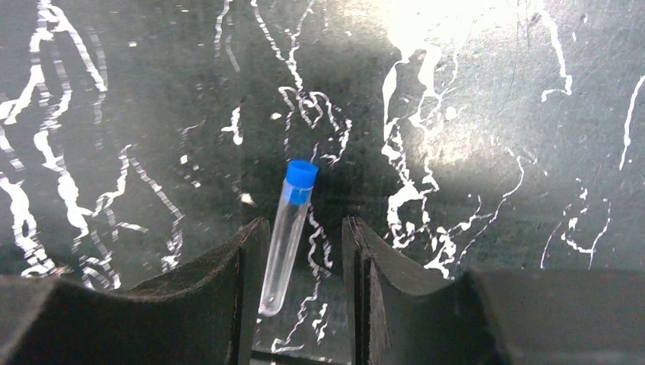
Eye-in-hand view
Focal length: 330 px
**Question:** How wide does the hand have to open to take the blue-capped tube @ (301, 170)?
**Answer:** About 1.3 centimeters

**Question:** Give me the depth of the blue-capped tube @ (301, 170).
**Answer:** About 14.0 centimeters

